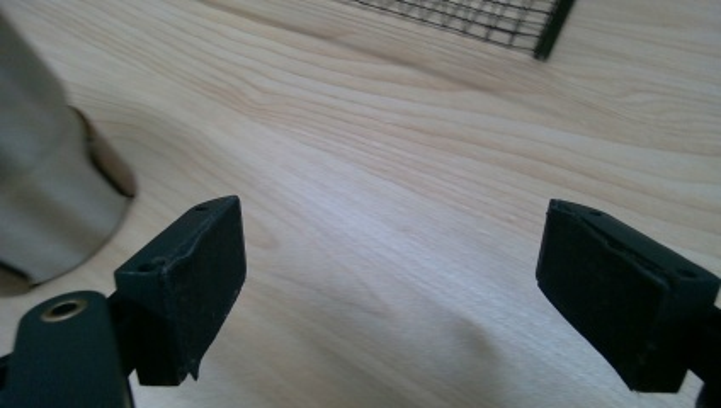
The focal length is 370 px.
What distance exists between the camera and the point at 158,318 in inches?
2.49

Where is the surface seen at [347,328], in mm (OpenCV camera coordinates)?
(-4, 42, 122)

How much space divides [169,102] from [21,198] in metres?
0.09

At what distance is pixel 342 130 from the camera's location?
0.17 meters

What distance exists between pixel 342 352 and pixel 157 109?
5.92 inches

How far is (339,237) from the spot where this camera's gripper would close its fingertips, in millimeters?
34

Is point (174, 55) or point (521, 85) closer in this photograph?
point (521, 85)

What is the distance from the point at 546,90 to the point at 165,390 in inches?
7.98

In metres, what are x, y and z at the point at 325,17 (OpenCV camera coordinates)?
(-0.021, -0.113, 0.224)

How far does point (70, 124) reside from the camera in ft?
0.41

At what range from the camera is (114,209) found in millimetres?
143

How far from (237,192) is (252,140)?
0.098 ft

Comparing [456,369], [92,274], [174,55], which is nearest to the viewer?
[456,369]

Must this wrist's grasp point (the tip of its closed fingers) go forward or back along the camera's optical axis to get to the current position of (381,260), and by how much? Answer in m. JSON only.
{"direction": "forward", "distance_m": 0.023}

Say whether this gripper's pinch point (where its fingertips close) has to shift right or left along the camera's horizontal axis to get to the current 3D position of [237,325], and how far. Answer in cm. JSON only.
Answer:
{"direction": "left", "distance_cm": 5.0}

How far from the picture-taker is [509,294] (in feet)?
0.42

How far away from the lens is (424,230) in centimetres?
14.2

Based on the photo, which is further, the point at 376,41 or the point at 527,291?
the point at 376,41

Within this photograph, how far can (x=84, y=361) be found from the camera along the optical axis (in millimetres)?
50

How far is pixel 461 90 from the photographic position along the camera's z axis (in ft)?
0.60

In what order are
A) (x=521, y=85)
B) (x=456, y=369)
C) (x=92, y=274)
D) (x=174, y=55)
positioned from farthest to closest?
(x=174, y=55)
(x=521, y=85)
(x=92, y=274)
(x=456, y=369)

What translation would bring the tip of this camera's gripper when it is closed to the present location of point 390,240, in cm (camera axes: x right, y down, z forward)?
(0.3, 0.7, 2.8)

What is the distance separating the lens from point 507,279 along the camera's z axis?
13.0 cm

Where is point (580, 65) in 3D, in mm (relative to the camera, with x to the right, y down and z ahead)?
(116, -73, 193)

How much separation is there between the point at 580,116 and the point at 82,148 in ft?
0.68

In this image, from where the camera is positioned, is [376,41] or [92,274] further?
[376,41]

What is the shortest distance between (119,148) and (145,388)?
0.363 feet
